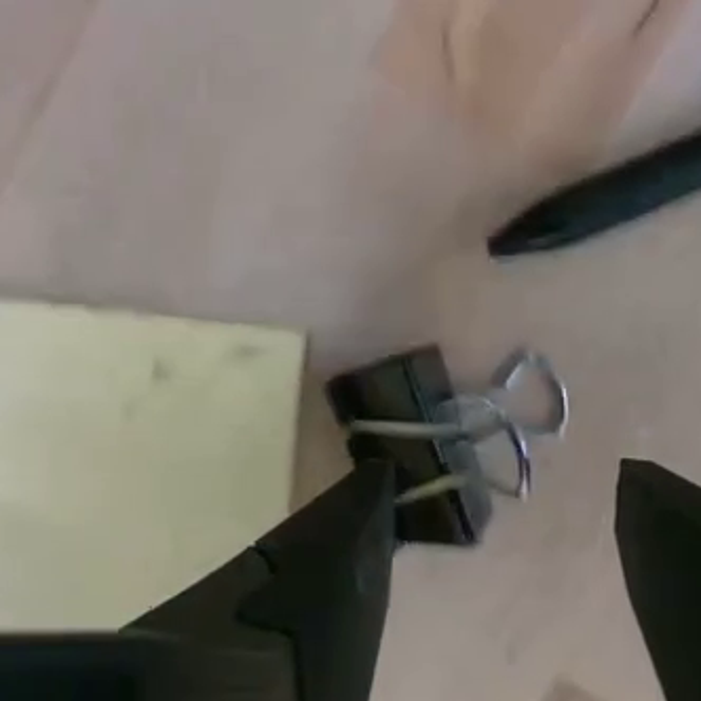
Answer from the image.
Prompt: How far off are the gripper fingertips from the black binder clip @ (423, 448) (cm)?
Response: 2.1cm

